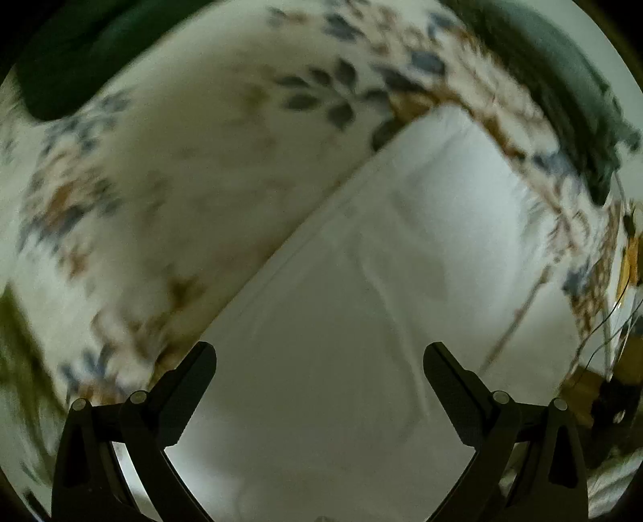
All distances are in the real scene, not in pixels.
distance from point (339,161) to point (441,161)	95 millimetres
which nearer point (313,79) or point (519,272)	point (313,79)
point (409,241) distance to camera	181 millimetres
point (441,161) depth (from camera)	188 millimetres
